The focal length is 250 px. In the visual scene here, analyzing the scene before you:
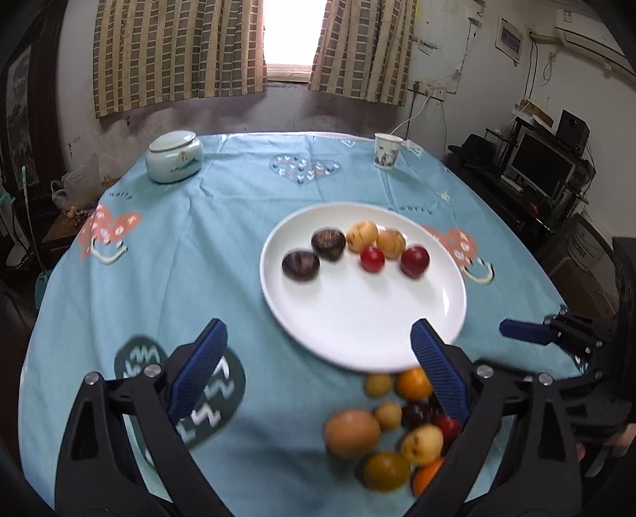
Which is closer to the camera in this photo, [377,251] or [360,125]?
[377,251]

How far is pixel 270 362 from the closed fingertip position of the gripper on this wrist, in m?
0.119

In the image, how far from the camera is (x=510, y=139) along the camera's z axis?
1090 millimetres

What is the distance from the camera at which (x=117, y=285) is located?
0.773ft

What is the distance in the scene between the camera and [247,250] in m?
0.318

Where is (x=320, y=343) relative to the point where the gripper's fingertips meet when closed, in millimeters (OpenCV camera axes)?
(3, 54, 96)

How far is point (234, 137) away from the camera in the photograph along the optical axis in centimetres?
62.2

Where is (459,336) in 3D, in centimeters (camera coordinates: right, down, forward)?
(17.6, 10.4, 25.3)

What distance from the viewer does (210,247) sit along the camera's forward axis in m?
0.312

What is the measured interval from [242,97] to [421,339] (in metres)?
1.184

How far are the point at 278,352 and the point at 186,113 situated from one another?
1169 mm

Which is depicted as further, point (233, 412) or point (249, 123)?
point (249, 123)

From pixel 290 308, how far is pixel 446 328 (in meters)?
0.176

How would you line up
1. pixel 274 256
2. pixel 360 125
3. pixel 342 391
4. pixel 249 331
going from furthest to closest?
pixel 360 125, pixel 274 256, pixel 249 331, pixel 342 391

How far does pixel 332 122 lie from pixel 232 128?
0.491 metres

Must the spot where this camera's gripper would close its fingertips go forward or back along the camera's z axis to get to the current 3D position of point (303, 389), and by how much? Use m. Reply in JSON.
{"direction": "forward", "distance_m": 0.068}

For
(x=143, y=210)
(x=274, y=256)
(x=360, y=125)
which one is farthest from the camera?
(x=360, y=125)

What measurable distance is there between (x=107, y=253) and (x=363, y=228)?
37.7cm

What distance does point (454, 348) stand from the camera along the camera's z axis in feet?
0.268

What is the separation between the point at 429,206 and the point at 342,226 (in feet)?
0.738

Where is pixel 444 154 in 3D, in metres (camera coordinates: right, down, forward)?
(0.781, -0.602, 1.276)

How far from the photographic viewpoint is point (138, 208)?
13.90 inches

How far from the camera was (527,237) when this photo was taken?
0.811 m

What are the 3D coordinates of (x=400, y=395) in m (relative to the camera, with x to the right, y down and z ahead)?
(0.079, 0.137, 0.196)

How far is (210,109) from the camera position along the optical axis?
3.042 ft

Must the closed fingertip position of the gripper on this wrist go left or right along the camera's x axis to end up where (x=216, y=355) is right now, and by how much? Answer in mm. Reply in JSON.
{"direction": "left", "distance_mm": 46}

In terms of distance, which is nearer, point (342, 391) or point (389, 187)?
point (342, 391)
